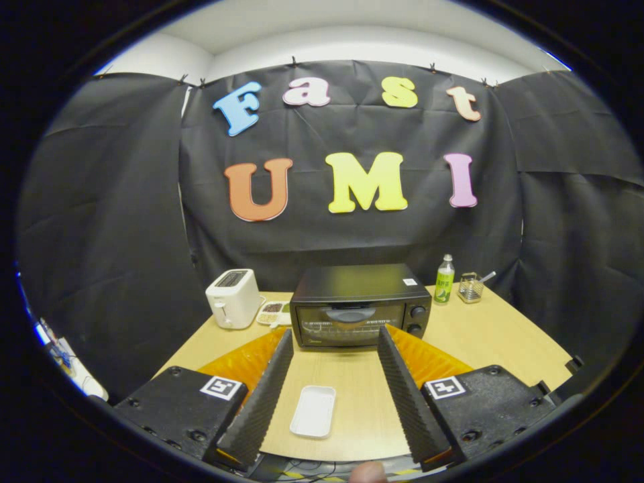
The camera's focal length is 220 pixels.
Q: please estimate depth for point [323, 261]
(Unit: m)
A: 0.924 metres.
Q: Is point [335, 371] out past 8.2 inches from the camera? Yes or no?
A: Yes.
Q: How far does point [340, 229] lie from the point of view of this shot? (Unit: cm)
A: 91.0 centimetres.
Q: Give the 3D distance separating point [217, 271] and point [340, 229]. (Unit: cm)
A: 63.4 centimetres.
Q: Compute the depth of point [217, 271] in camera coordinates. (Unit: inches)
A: 37.6 inches.
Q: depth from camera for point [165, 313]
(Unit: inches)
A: 27.7 inches.
